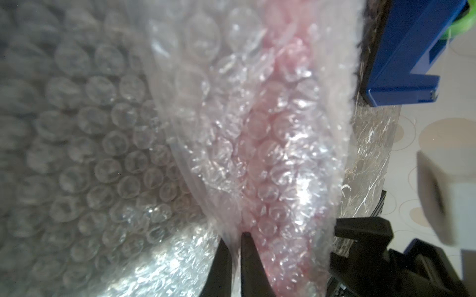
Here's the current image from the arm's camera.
* **the bubble wrap at (x=106, y=230) lateral displacement:** Left 2.3 inches.
* **Aim at the bubble wrap at (x=106, y=230) image vertical direction:** Up.
* **estimated depth of the bubble wrap at (x=106, y=230):** 3.0 inches.
